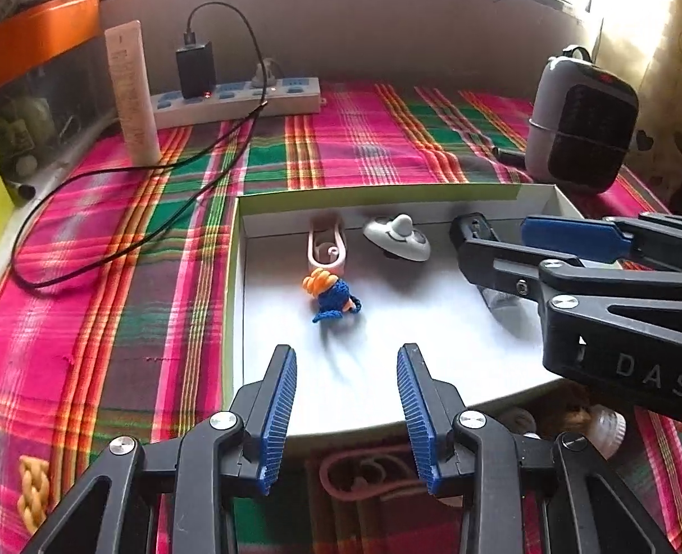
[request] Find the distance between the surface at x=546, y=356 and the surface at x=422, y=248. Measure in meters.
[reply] That's roughly 0.135 m.
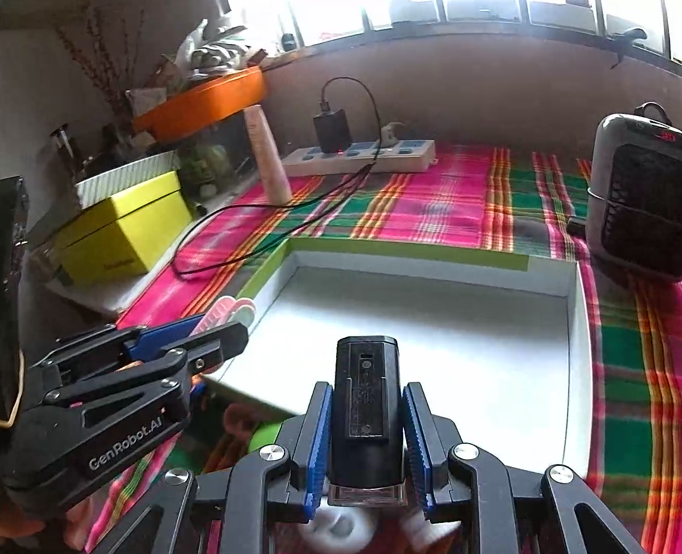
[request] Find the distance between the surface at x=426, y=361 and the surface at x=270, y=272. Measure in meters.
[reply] That's roughly 0.148 m.
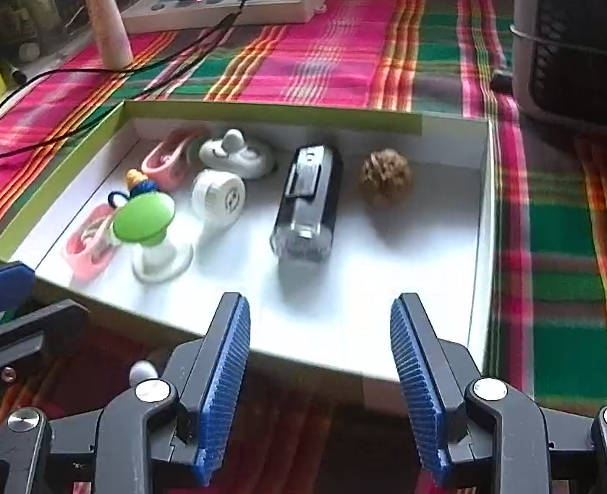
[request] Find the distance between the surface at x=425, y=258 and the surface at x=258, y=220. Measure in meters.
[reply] That's roughly 0.089 m.
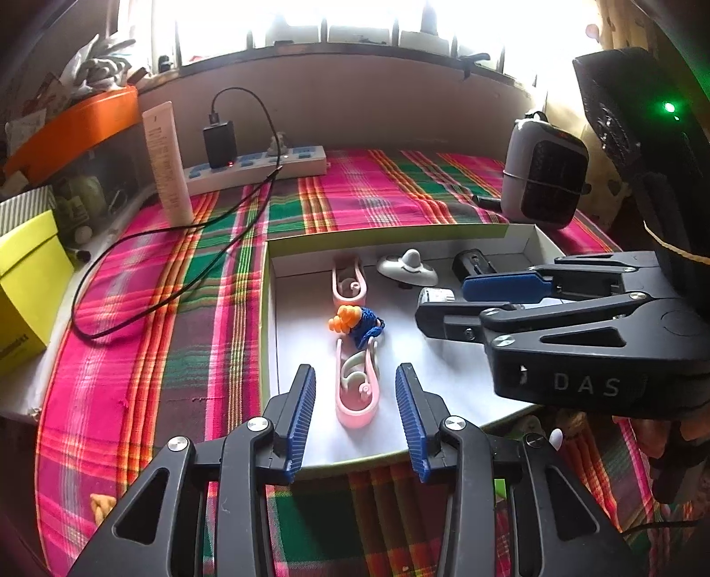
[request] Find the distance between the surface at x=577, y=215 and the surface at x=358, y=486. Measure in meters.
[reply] That's roughly 0.516 m.
